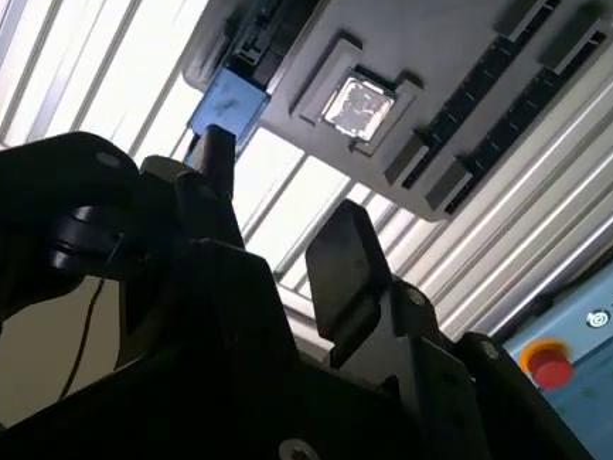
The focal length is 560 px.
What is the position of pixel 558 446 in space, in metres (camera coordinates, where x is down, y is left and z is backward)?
(0.036, -0.042, -0.097)

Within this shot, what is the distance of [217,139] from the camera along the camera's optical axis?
0.143m

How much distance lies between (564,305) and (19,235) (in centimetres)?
42.1

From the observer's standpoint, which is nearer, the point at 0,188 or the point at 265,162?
the point at 0,188

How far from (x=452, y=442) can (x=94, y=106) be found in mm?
330

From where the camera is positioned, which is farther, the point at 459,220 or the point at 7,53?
the point at 459,220

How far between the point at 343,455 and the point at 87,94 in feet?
1.084

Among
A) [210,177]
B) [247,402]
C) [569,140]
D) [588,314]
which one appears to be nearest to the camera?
[247,402]

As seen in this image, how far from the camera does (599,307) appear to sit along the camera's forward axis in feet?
1.390

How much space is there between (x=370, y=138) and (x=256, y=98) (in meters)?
0.172

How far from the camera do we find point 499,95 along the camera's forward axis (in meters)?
0.357

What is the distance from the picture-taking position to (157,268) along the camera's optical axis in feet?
0.336

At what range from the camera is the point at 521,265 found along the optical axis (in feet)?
1.443

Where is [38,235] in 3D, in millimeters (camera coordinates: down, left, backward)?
(1, 44, -89)

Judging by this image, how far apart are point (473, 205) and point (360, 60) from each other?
0.458 feet

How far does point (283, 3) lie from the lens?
184mm

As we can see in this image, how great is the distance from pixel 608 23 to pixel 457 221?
6.12 inches

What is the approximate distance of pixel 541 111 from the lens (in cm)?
34.3

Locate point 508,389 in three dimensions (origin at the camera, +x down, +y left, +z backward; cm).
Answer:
(3.0, -3.7, -10.8)

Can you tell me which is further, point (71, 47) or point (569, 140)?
point (569, 140)

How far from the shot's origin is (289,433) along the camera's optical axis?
68 mm

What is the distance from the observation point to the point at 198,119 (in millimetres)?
197

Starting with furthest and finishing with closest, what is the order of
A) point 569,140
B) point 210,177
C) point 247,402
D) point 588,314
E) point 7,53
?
point 588,314 > point 569,140 > point 7,53 > point 210,177 > point 247,402
